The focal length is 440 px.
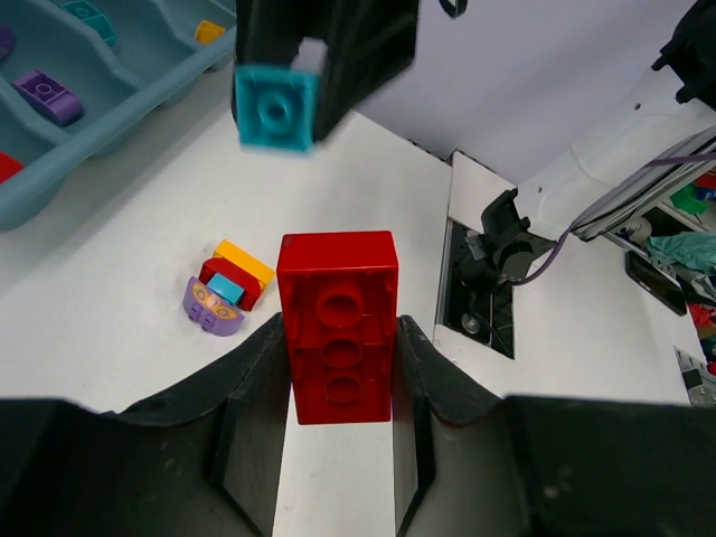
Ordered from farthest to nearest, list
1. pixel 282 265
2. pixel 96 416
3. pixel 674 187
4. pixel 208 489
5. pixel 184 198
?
pixel 674 187 → pixel 184 198 → pixel 282 265 → pixel 208 489 → pixel 96 416

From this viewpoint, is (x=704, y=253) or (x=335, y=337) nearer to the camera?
(x=335, y=337)

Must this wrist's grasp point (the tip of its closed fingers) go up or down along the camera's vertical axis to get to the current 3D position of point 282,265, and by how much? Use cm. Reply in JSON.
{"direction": "up", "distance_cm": 1.9}

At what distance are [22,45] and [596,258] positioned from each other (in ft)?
3.067

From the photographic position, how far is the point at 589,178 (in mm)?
442

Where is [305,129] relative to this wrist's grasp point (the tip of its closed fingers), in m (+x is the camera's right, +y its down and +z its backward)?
(-0.014, -0.076, -0.028)

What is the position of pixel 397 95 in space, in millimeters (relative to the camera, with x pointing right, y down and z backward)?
(76, -309, -750)

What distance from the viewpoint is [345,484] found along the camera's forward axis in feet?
1.320

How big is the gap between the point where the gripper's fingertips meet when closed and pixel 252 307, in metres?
0.311

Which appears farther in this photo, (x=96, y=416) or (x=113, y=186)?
(x=113, y=186)

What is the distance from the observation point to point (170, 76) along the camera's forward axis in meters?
0.447

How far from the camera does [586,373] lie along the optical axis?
0.646 metres

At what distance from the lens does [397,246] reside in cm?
60.4

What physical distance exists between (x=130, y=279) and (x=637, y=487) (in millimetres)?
448

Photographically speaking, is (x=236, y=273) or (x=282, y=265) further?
(x=236, y=273)

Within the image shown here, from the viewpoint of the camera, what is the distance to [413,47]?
0.713 ft

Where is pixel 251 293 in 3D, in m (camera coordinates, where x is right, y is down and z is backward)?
(-0.101, 0.018, -0.431)

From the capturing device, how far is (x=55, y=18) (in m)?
0.443

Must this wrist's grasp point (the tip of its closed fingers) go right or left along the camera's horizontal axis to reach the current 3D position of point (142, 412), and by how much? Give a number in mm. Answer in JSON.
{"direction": "left", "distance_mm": 27}

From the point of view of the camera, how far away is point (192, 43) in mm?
553

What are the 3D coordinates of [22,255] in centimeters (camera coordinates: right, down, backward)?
(-29.2, -1.7, -38.2)

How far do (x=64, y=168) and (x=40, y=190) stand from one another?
0.027m

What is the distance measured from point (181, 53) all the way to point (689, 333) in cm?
101.3

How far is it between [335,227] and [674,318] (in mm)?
732

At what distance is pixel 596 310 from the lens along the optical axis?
2.447 feet

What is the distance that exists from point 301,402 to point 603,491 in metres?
0.116

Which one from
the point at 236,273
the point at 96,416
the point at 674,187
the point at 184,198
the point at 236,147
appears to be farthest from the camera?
the point at 674,187
